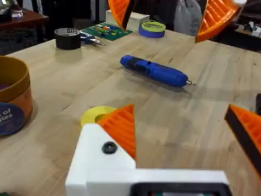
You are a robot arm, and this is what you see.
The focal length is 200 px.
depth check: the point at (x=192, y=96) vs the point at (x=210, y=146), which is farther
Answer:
Between the point at (x=192, y=96) and the point at (x=210, y=146), the greater distance from the camera belongs to the point at (x=192, y=96).
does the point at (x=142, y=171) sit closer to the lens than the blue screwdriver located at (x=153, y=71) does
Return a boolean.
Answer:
true
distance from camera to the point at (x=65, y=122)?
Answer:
By my estimate, the point at (x=65, y=122) is 39.7 centimetres from the camera.
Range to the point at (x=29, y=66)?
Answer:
The range from the camera to the point at (x=29, y=66) is 56.7 centimetres.
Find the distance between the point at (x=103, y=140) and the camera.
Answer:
By my estimate, the point at (x=103, y=140) is 14.0 centimetres from the camera.
